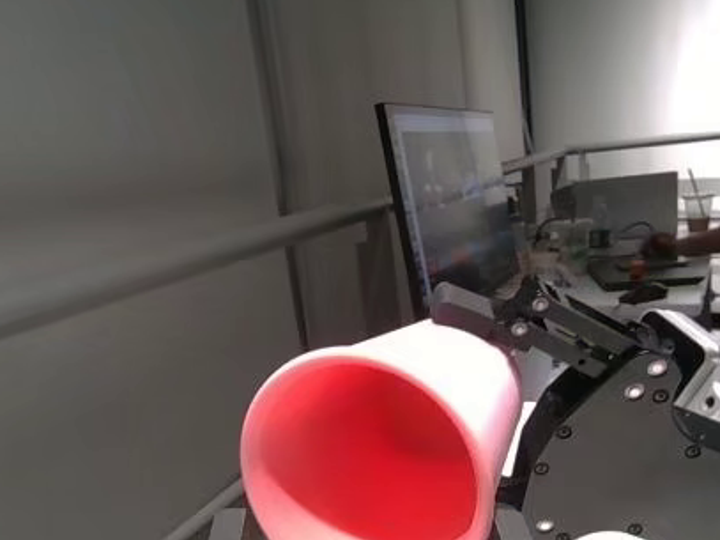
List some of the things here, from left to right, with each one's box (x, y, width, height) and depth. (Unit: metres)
- black computer monitor: [377, 103, 141, 212], 1.268 m
- laptop: [587, 255, 122, 37], 1.794 m
- clear plastic bottle: [589, 197, 23, 53], 2.223 m
- black computer mouse: [619, 282, 50, 23], 1.575 m

